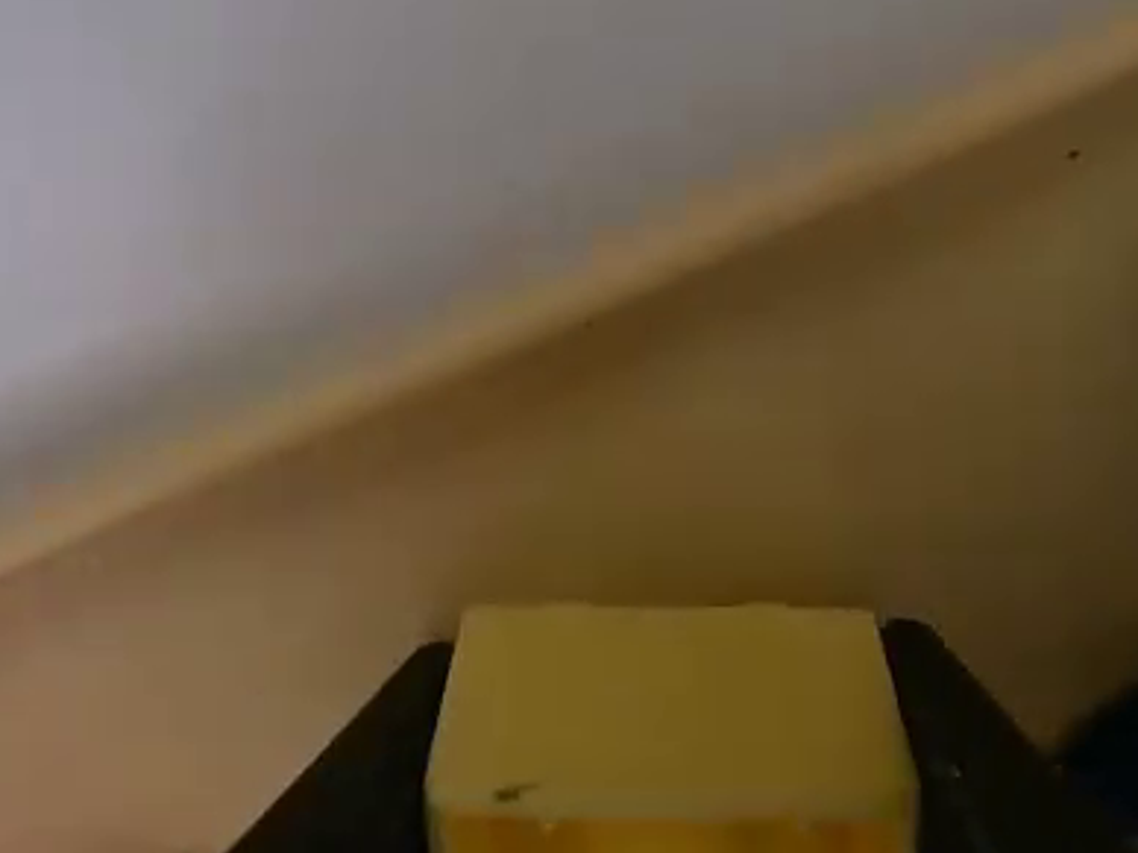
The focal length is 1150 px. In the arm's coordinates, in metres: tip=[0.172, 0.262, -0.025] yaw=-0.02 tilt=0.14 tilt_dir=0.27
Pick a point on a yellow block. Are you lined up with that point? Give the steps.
Yellow block: at (670, 746)
Spot straight below the gripper: (670, 699)
Gap right in the picture ~ -0.001 m
Gap up in the picture ~ 0.011 m (as if seen from straight overhead; perspective puts the point's pixel below the landing spot)
Picture right, in the arm's axes = (cos(yaw), sin(yaw)) = (cos(-0.02), sin(-0.02)) = (1.000, -0.020)
Picture up, in the arm's axes = (-sin(yaw), cos(yaw)) = (0.020, 1.000)
Move = gap right * picture right + gap up * picture up = -0.001 * (1.000, -0.020) + 0.011 * (0.020, 1.000) = (-0.001, 0.011) m
New position = tip + move = (0.172, 0.262) + (-0.001, 0.011) = (0.171, 0.273) m
Distance to move = sqrt((-0.001)**2 + 0.011**2) = 0.011 m
Lined up (within 0.02 m)? 0.011 < 0.02, so yes
